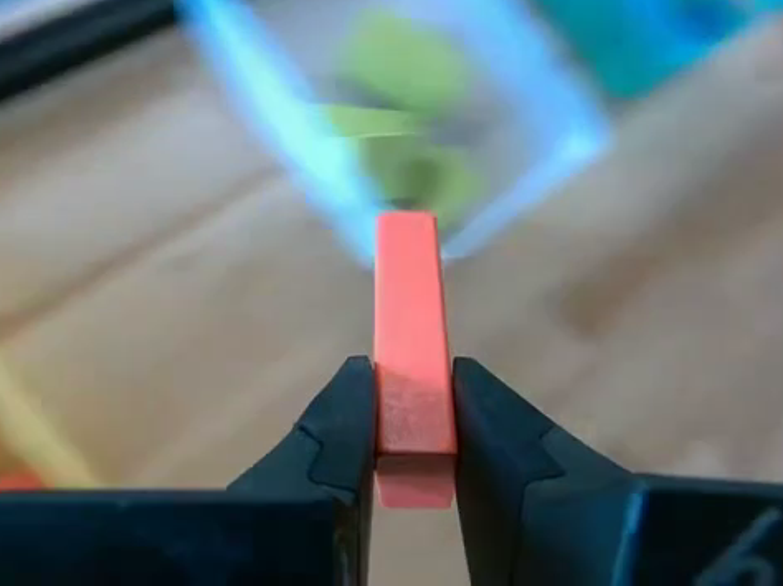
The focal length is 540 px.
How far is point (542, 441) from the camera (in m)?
0.072
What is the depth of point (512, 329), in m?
0.301
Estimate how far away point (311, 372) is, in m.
0.264
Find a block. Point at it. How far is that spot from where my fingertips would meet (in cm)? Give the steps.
Where the fingertips would meet: pixel (411, 387), depth ≈ 11.0 cm
Block: pixel (412, 352), depth ≈ 9.7 cm
Forward = object depth - fingertip depth = 9.7 - 11.0 = -1.3 cm
Right of the fingertips ≈ -0.1 cm
Down from the fingertips ≈ -0.8 cm
Straight-line distance = √(forward² + right² + down²) = √((-1.3)² + (-0.1)² + (-0.8)²) = 1.5 cm
